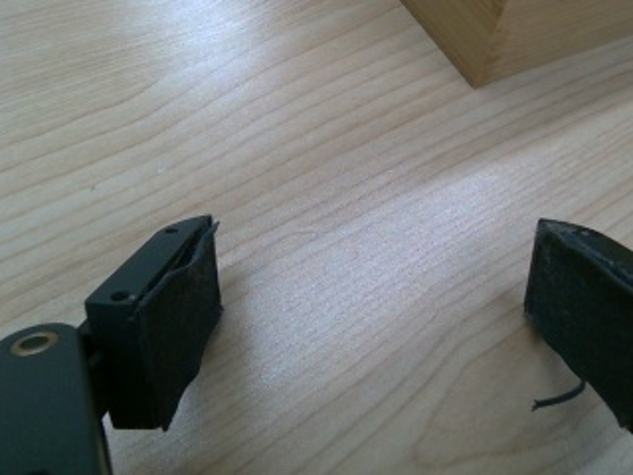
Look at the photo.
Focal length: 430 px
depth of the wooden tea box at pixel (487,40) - 12.3 centimeters
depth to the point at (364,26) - 14.9 centimeters
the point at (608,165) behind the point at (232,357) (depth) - 2.0 centimeters
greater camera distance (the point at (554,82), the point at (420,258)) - the point at (554,82)
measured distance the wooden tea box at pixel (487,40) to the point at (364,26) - 4.5 centimeters
